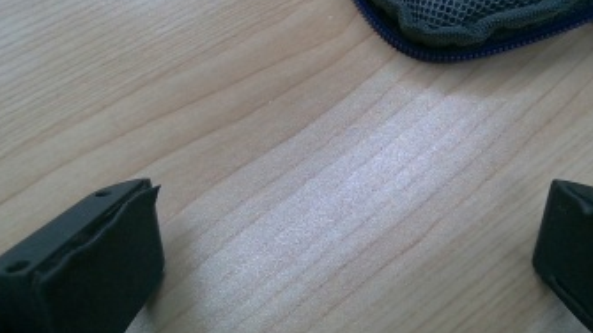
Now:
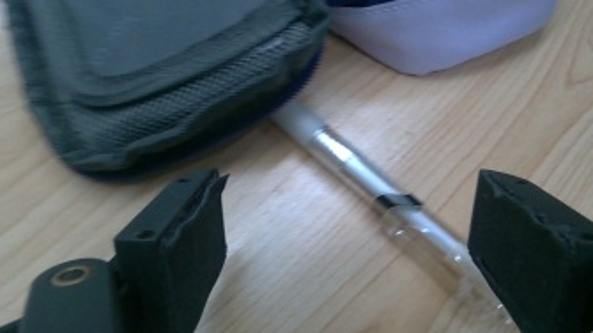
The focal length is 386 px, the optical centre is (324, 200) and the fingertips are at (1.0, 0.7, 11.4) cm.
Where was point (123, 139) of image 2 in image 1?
[480, 9]
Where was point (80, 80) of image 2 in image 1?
out of view
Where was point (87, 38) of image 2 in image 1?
out of view
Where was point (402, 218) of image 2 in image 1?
out of view
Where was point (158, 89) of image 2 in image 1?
out of view
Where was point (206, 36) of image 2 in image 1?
out of view
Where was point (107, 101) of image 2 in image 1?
out of view
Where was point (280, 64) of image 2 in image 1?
out of view
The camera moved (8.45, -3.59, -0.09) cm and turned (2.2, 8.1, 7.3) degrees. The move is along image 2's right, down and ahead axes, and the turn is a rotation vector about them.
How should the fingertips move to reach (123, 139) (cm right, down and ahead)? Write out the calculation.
Match in image 1: (480, 9)
Lens distortion: small
With the camera's turn undone = (480, 9) rotated by (-2.2, -8.1, -7.3) degrees = (395, 21)
Parallax in x = 395 - 123 = 272 px
Pixels from centre = 395 - 324 = 71 px
Depth = (focal length · move right - pixels from centre · move ahead) / parallax = (386 · 8.45 - 71 · (-0.09)) / 272 = (3261.7 - (-6.39)) / 272 = 3268.09 / 272 = 12.0 cm
Right of the camera = (x - centre x) · depth / focal length = (123 - 324) · 12.0 / 386 = -6.2 cm
Down from the camera = (y - centre y) · depth / focal length = (139 - 200) · 12.0 / 386 = -1.9 cm
From the fingertips = (right, down, depth) - fingertips = (-6.2, -1.9, 12.0) - (1.0, 0.7, 11.4) = (-7.2, -2.6, 0.6) cm
Would closing now pinch that exact spot? no
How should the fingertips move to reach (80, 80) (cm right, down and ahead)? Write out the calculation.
Match in image 1: out of view, so can't triangulate
Estimated depth ≈ 12.5 cm
Right of the camera = (x - centre x) · depth / focal length = (80 - 324) · 12.5 / 386 = -7.9 cm
Down from the camera = (y - centre y) · depth / focal length = (80 - 200) · 12.5 / 386 = -3.9 cm
From the fingertips = (right, down, depth) - fingertips = (-7.9, -3.9, 12.5) - (1.0, 0.7, 11.4) = (-8.9, -4.6, 1.1) cm
Would closing now pinch that exact spot? no
